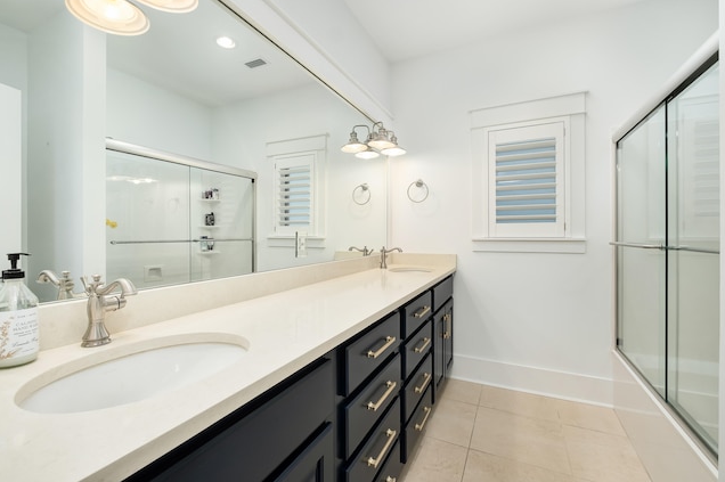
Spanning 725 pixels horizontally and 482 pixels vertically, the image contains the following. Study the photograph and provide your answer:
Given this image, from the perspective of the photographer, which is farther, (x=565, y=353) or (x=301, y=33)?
(x=565, y=353)

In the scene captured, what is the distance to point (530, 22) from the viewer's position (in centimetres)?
227

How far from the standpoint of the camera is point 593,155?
2175 millimetres

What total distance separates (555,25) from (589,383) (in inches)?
98.3

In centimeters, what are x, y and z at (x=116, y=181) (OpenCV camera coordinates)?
(-71, -17, 93)

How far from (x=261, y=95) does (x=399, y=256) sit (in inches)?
67.6

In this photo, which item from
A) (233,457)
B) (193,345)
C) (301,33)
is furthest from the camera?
(301,33)

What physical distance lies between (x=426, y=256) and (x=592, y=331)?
1240mm

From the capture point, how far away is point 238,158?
4.45ft

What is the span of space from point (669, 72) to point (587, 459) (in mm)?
2330

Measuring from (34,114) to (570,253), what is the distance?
8.83ft

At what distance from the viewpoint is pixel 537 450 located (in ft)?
5.58

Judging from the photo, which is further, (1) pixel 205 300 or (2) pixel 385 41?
(2) pixel 385 41

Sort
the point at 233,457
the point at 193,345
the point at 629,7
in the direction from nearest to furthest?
1. the point at 233,457
2. the point at 193,345
3. the point at 629,7

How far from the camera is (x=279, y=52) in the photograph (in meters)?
1.54

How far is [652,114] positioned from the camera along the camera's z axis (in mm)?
1619

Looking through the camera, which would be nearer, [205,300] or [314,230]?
[205,300]

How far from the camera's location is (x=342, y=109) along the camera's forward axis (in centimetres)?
219

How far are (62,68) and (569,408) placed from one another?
2937 millimetres

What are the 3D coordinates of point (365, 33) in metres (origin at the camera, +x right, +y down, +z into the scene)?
(0.02, -1.53, 2.37)

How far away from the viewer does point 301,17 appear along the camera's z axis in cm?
163

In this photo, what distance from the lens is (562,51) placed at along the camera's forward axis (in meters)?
2.25

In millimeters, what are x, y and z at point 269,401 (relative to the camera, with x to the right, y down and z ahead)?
(-186, 321, 640)
